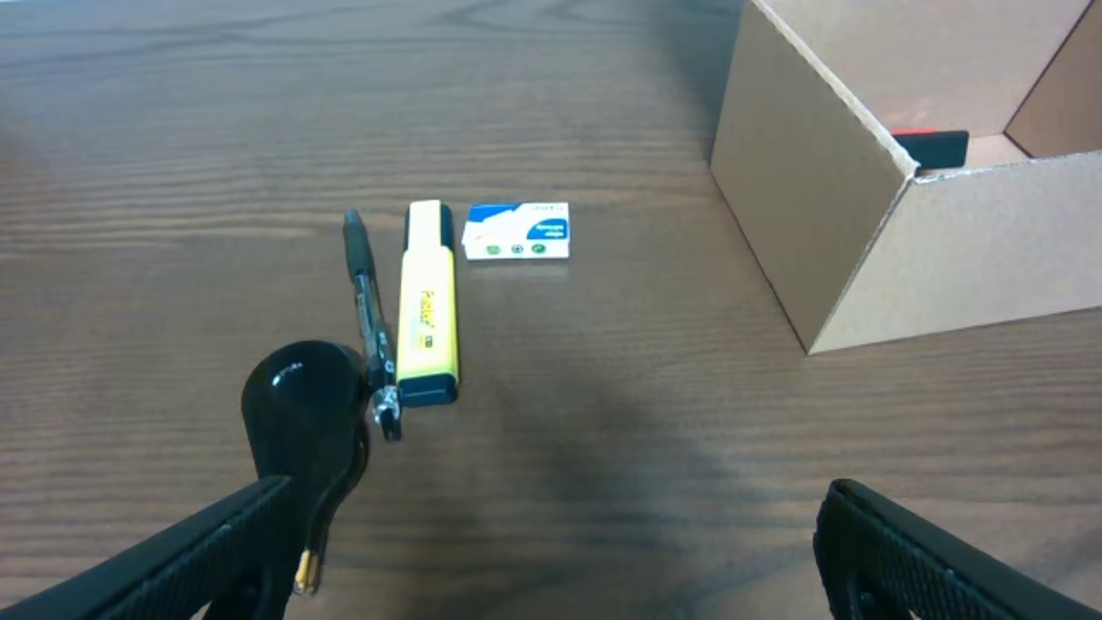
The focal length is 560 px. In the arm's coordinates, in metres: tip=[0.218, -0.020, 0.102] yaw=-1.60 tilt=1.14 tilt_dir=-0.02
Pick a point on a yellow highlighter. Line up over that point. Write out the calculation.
Yellow highlighter: at (426, 307)
Spot straight below the gripper: below the picture
Offset right in the picture ≈ -0.060 m
Offset up in the picture ≈ 0.125 m
Picture right, in the arm's axes = (cos(yaw), sin(yaw)) = (cos(-1.60), sin(-1.60)) = (-0.029, -1.000)
Picture up, in the arm's axes = (-sin(yaw), cos(yaw)) = (1.000, -0.029)
Move = offset right * picture right + offset up * picture up = -0.060 * (-0.029, -1.000) + 0.125 * (1.000, -0.029) = (0.127, 0.056) m
Target = tip + move = (0.218, -0.020) + (0.127, 0.056) = (0.345, 0.036) m
Distance to move = sqrt(0.127^2 + 0.056^2) = 0.139 m
Lined up before moving (within 0.02 m)? 0.139 >= 0.02, so no
